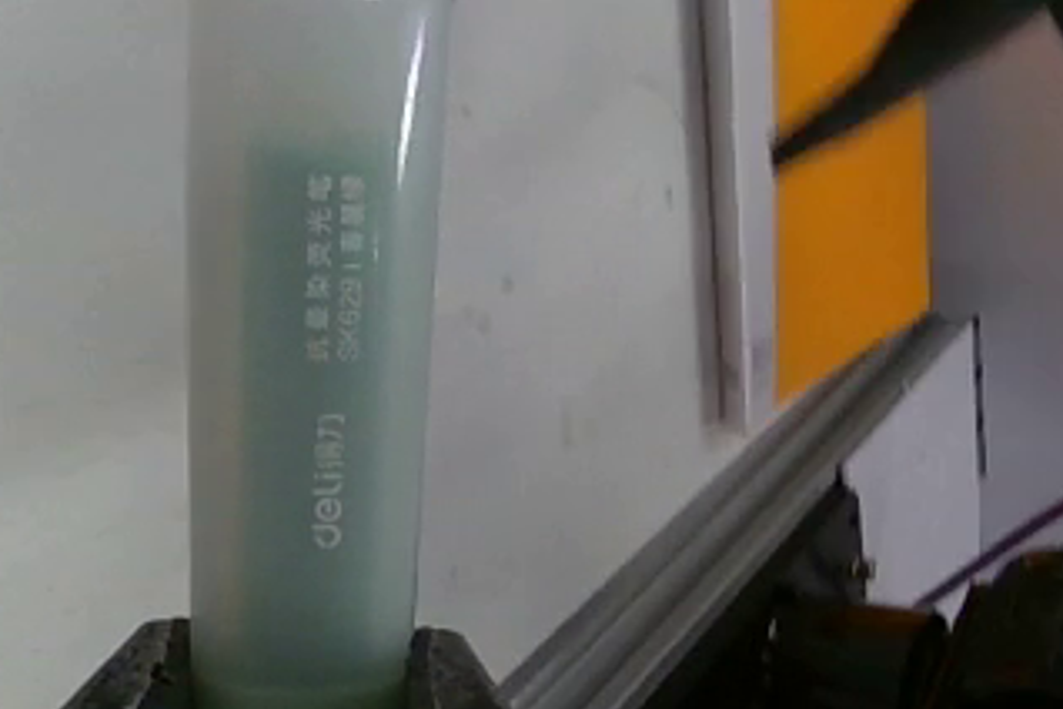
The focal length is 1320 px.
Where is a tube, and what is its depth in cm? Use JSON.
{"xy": [312, 366], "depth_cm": 12.0}
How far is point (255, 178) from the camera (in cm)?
11.4
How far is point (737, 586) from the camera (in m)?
0.487
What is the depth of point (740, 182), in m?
0.438
